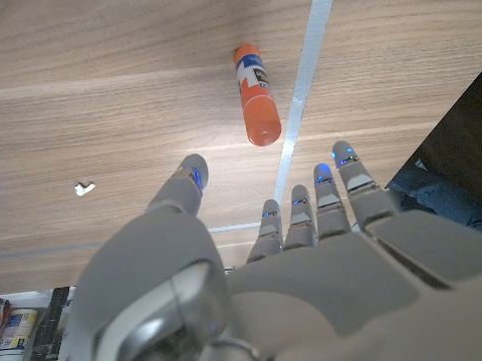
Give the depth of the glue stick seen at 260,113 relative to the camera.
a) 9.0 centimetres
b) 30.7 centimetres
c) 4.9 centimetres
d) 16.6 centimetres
d)

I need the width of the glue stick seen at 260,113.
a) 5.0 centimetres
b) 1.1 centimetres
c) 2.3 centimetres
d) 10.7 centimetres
c)

